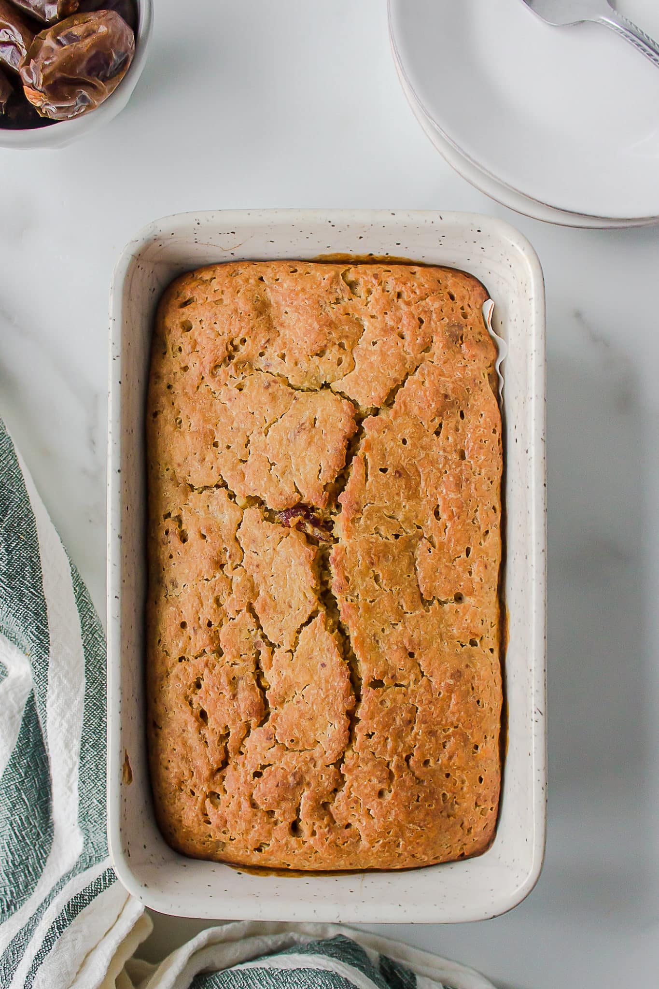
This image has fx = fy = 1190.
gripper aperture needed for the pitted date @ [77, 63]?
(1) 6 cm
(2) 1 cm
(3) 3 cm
(3) 3 cm
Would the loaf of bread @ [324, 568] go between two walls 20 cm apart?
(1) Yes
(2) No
(1) Yes
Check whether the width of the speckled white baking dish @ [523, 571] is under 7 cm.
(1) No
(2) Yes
(1) No
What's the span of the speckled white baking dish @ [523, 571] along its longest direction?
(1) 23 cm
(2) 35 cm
(1) 23 cm
